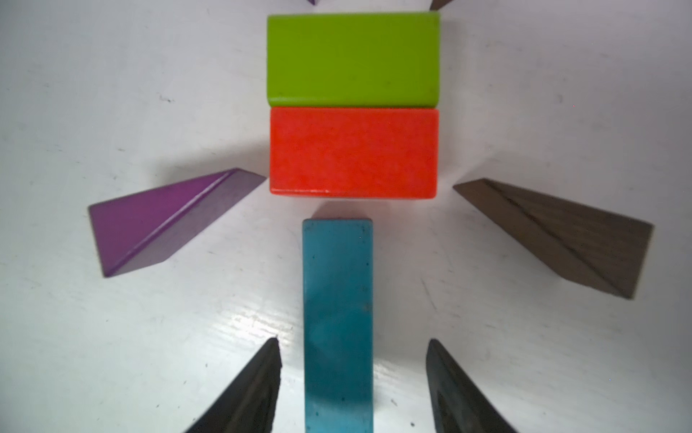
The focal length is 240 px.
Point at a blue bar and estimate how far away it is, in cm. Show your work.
Position in the image: (338, 301)
Edges: (303, 326), (372, 326)
Apparent size = 372 − 303 = 69 px
Physical size ≈ 2.9 cm
Depth = focal length × physical size / apparent size = 240 × 2.9 / 69 = 10.1 cm
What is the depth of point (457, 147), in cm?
11.4
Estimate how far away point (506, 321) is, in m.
0.116
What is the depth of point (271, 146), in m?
0.088
